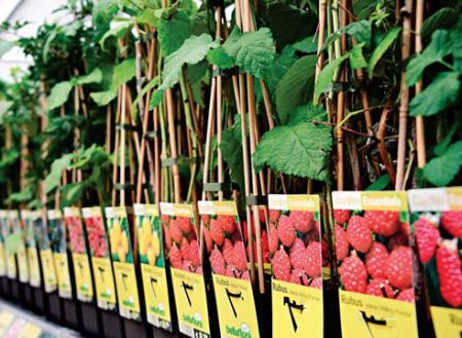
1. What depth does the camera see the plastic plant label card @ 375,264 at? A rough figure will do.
73 centimetres
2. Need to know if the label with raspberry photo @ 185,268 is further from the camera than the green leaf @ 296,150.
yes
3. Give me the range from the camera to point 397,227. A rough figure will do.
71 centimetres
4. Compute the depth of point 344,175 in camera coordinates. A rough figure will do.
80 centimetres
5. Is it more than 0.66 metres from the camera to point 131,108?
yes
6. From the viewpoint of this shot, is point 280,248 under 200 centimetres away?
yes
